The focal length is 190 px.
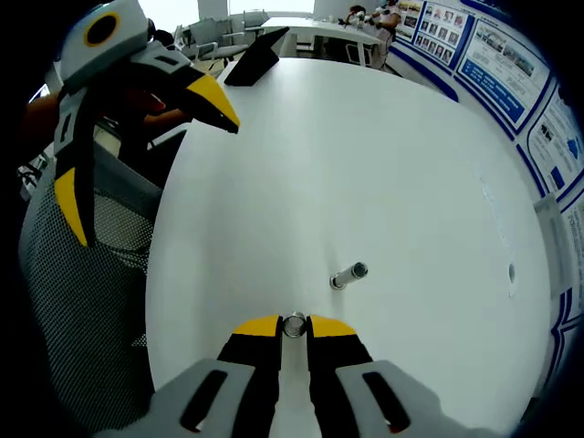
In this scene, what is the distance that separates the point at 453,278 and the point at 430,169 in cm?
18.1

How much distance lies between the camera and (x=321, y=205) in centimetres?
21.1

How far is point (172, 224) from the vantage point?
0.191m

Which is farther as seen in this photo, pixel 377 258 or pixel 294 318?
pixel 377 258

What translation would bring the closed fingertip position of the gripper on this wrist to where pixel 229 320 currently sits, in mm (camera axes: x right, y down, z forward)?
(-65, 27, 29)

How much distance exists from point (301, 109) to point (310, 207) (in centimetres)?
20.0

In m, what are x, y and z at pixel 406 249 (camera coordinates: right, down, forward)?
(0.128, 0.029, 0.195)

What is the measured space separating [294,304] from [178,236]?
143 millimetres

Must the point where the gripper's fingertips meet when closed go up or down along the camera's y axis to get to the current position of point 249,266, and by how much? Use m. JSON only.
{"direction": "up", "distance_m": 0.021}

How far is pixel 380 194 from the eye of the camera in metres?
0.223

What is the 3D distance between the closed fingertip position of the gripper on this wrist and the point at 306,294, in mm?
46

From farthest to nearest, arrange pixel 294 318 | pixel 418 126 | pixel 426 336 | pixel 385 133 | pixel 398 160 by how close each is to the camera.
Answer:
pixel 418 126 > pixel 385 133 > pixel 398 160 > pixel 426 336 > pixel 294 318

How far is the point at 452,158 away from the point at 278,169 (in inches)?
13.93

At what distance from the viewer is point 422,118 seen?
1.093ft

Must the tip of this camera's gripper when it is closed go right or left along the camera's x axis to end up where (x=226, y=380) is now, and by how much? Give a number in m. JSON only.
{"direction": "left", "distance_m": 0.026}

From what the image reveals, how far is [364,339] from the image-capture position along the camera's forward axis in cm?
15.3

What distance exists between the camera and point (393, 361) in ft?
0.465

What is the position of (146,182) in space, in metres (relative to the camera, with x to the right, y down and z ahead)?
(-0.196, -0.056, 0.193)

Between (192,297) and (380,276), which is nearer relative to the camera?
(192,297)

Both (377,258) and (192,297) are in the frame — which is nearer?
(192,297)

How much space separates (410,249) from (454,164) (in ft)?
0.825

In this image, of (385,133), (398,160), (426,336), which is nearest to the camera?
(426,336)

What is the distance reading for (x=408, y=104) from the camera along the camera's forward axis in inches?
14.01

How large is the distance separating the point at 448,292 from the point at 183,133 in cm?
72.1

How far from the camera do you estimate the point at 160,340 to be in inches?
5.33

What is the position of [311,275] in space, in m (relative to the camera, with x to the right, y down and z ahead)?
(0.015, 0.048, 0.178)

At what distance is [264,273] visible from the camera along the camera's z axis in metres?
0.177
